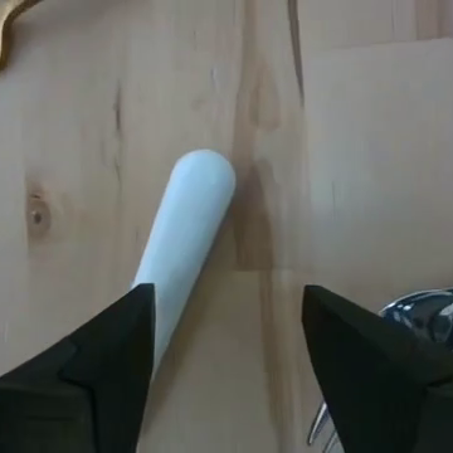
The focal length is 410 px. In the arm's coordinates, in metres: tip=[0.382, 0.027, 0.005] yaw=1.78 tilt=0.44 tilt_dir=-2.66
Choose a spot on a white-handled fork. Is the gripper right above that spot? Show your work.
White-handled fork: at (184, 233)
Spot straight below the gripper: (232, 297)
Offset right in the image ≈ -0.013 m
Offset up in the image ≈ 0.018 m
Image right, in the arm's axes = (cos(yaw), sin(yaw)) = (cos(1.78), sin(1.78)) = (-0.208, 0.978)
Image up, in the arm's axes = (-sin(yaw), cos(yaw)) = (-0.978, -0.208)
Move = offset right * image right + offset up * image up = -0.013 * (-0.208, 0.978) + 0.018 * (-0.978, -0.208) = (-0.015, -0.016) m
New position = tip + move = (0.382, 0.027) + (-0.015, -0.016) = (0.367, 0.011) m
Length of the move = sqrt((-0.015)^2 + (-0.016)^2) = 0.022 m
Lined up (within 0.02 m)? 0.022 >= 0.02, so no
